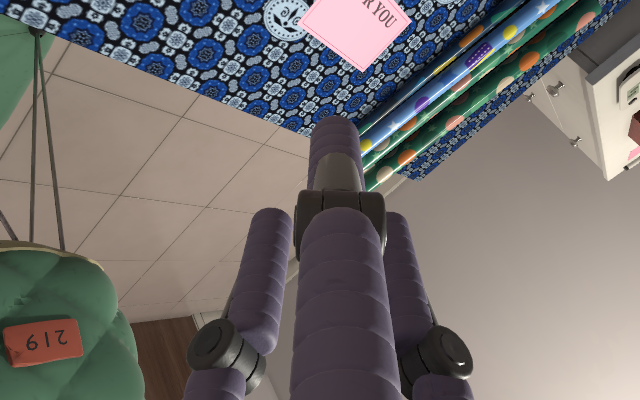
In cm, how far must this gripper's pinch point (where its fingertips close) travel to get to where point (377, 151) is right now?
50.5

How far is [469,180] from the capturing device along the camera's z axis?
7.573ft

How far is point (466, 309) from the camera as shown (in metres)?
2.239

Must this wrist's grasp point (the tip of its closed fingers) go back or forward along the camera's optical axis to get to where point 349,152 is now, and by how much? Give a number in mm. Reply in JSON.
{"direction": "back", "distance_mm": 24}

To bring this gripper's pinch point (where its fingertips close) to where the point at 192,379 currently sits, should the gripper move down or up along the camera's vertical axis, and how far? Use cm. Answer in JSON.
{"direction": "down", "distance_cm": 3.5}

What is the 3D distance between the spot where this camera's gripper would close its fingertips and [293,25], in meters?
0.324

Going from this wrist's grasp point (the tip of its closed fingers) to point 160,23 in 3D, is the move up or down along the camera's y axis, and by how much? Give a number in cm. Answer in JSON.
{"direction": "up", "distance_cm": 14.4}

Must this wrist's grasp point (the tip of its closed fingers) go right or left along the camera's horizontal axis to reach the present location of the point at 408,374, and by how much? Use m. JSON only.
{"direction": "right", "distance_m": 0.018}

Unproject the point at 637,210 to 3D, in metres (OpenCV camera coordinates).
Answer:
(1.367, 0.045, 1.889)

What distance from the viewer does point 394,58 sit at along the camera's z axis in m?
0.519

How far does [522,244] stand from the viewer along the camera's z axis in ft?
6.981

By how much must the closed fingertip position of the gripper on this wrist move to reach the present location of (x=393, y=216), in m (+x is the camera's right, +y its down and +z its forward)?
(0.020, -0.001, 0.009)

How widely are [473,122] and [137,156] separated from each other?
44.71 inches

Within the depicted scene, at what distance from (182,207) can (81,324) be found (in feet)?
4.634

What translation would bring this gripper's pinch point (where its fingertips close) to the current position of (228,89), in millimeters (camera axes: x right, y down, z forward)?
(-93, -114, 299)

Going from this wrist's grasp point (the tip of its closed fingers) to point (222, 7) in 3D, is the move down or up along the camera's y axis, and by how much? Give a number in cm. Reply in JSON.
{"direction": "up", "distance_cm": 16.3}

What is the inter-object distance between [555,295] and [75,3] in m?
2.208

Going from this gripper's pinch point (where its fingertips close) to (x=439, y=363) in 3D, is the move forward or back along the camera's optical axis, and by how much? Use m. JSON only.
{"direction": "back", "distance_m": 0.030}

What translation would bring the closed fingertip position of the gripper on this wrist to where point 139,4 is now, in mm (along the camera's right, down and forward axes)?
(-136, -150, 191)

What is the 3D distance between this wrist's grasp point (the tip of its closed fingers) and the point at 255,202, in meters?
1.988
